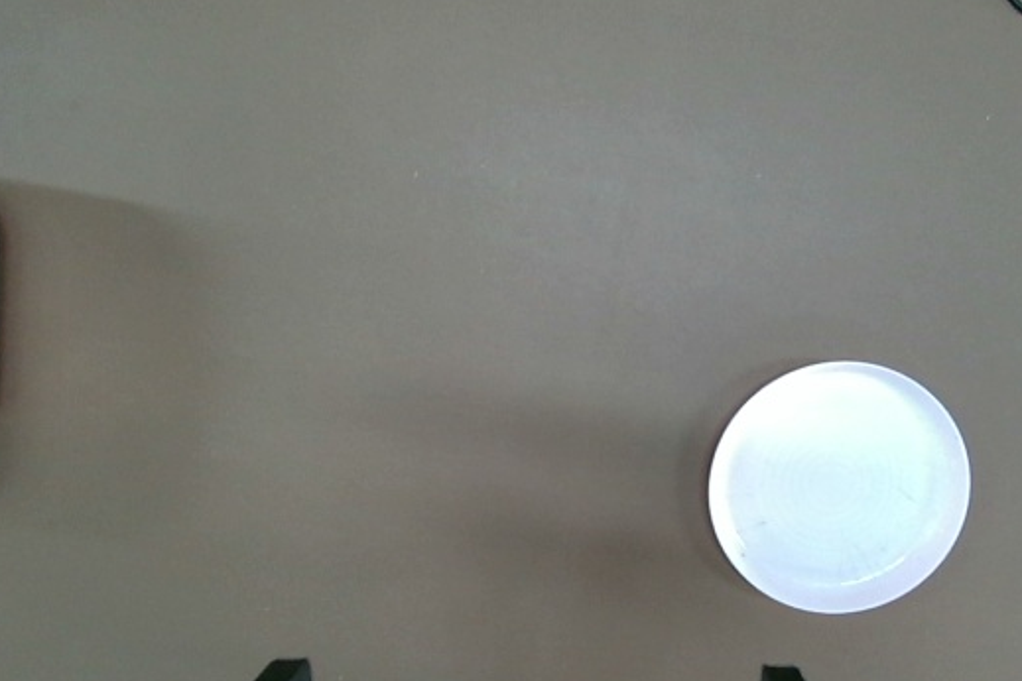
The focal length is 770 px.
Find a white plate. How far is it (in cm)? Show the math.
Position in the image: (839, 491)
Edge pixels: (707, 488), (971, 488)
Size in the image = 971 - 707 = 264 px
Real size ≈ 19.0 cm
Depth = focal length · real size / size in the image = 770 · 19.0 / 264 = 55.4 cm
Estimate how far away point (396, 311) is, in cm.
55.5
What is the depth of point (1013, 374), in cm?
54.6
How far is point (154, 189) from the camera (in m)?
0.55
